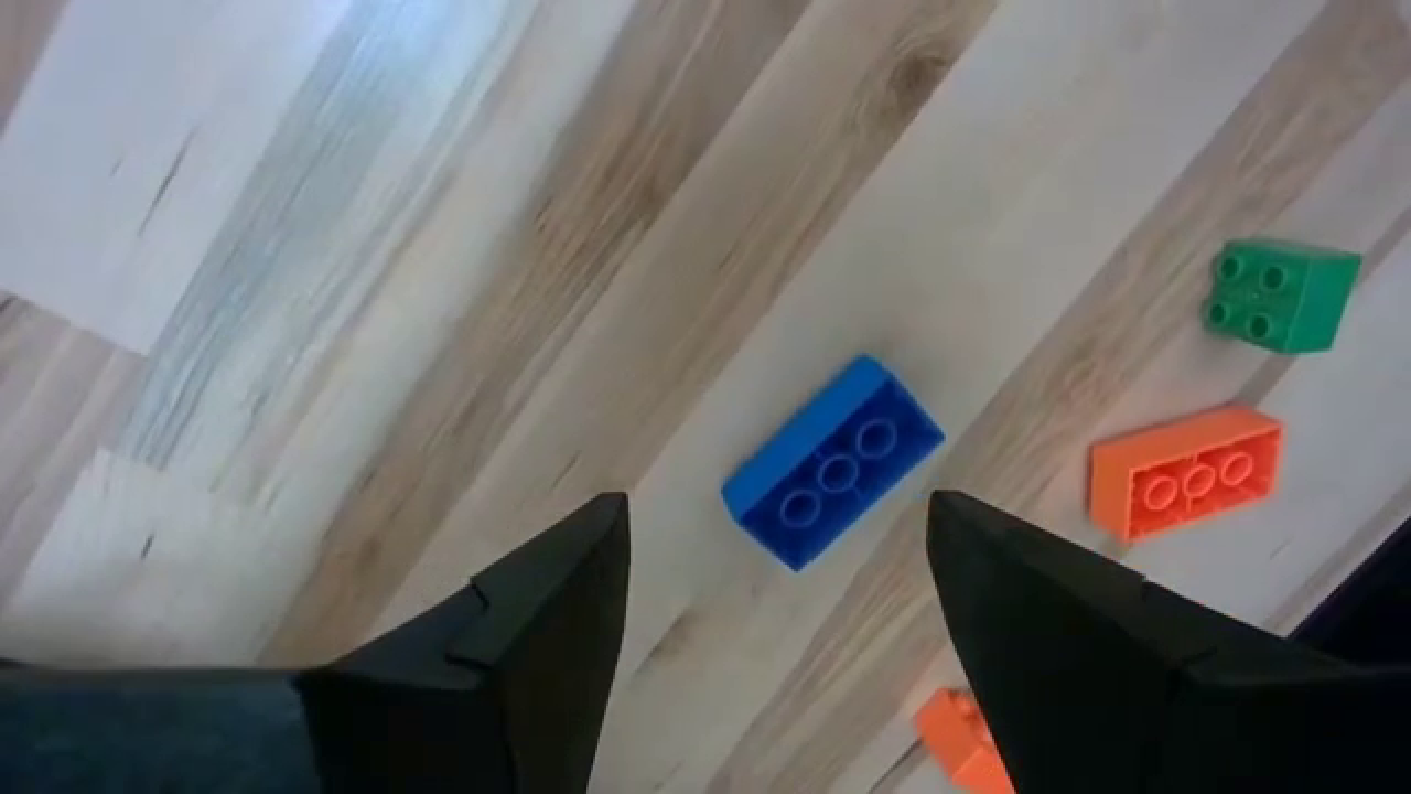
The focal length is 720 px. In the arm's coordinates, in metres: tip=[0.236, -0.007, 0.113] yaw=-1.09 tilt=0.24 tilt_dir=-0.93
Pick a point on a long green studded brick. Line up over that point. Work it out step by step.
Long green studded brick: pixel (1275, 305)
Going straight down, the gripper lands at: (660, 356)
Error right in the image ≈ 0.197 m
Error up in the image ≈ 0.012 m
Image right, in the arm's axes = (cos(yaw), sin(yaw)) = (cos(-1.09), sin(-1.09)) = (0.462, -0.887)
Image up, in the arm's axes = (-sin(yaw), cos(yaw)) = (0.887, 0.462)
Move = error right × image right + error up × image up = 0.197 × (0.462, -0.887) + 0.012 × (0.887, 0.462) = (0.102, -0.169) m
Target = tip + move = (0.236, -0.007) + (0.102, -0.169) = (0.338, -0.176) m
Length of the move = √(0.102² + (-0.169)²) = 0.197 m
Already lined up (within 0.02 m)? 0.197 ≥ 0.02, so no
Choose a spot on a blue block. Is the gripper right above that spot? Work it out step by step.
Blue block: pixel (849, 444)
Going straight down, the gripper lands at: (660, 356)
Error right in the image ≈ 0.053 m
Error up in the image ≈ -0.026 m
Image right, in the arm's axes = (cos(yaw), sin(yaw)) = (cos(-1.09), sin(-1.09)) = (0.462, -0.887)
Image up, in the arm's axes = (-sin(yaw), cos(yaw)) = (0.887, 0.462)
Move = error right × image right + error up × image up = 0.053 × (0.462, -0.887) + (-0.026) × (0.887, 0.462) = (0.001, -0.059) m
Target = tip + move = (0.236, -0.007) + (0.001, -0.059) = (0.237, -0.066) m
Length of the move = √(0.001² + (-0.059)²) = 0.059 m
Lined up (within 0.02 m)? 0.059 ≥ 0.02, so no
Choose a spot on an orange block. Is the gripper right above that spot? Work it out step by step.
Orange block: pixel (1193, 466)
Going straight down, the gripper lands at: (660, 356)
Error right in the image ≈ 0.188 m
Error up in the image ≈ -0.046 m
Image right, in the arm's axes = (cos(yaw), sin(yaw)) = (cos(-1.09), sin(-1.09)) = (0.462, -0.887)
Image up, in the arm's axes = (-sin(yaw), cos(yaw)) = (0.887, 0.462)
Move = error right × image right + error up × image up = 0.188 × (0.462, -0.887) + (-0.046) × (0.887, 0.462) = (0.046, -0.188) m
Target = tip + move = (0.236, -0.007) + (0.046, -0.188) = (0.282, -0.195) m
Length of the move = √(0.046² + (-0.188)²) = 0.194 m
Lined up (within 0.02 m)? 0.194 ≥ 0.02, so no
